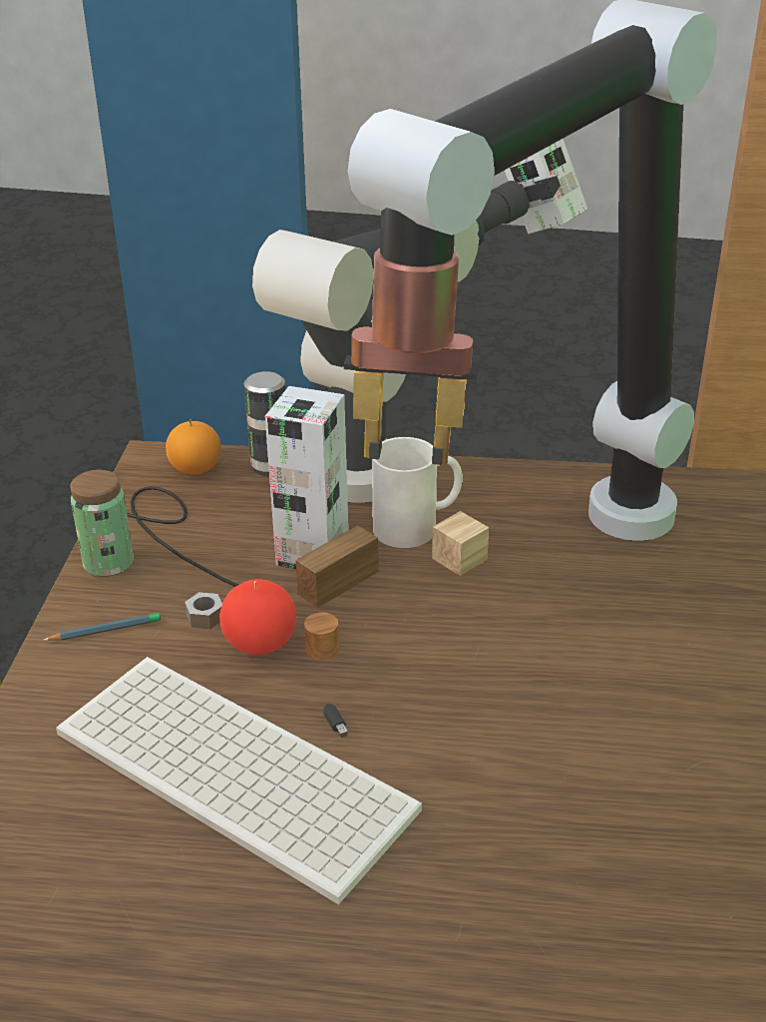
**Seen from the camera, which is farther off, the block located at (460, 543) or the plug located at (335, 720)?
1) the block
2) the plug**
1)

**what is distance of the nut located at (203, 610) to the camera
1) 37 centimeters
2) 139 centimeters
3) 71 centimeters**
2)

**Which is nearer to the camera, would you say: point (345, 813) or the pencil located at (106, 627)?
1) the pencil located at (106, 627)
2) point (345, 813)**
2)

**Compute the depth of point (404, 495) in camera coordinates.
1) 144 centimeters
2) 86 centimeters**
1)

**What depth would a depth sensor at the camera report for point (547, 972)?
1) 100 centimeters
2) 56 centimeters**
1)

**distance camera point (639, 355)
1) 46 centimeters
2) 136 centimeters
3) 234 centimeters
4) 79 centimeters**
2)

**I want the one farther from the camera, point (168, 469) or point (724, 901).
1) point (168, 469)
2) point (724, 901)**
1)

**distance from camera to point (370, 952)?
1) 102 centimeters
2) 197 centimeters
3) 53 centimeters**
1)

